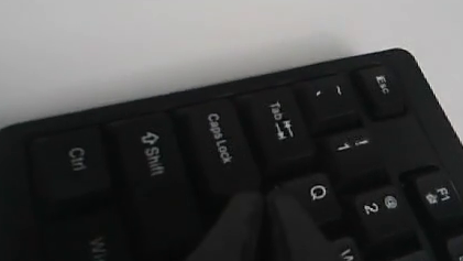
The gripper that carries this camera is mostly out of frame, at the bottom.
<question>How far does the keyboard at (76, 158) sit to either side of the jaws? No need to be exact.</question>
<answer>2 inches left</answer>
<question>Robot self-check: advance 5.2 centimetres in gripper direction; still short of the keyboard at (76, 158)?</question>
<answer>nope</answer>
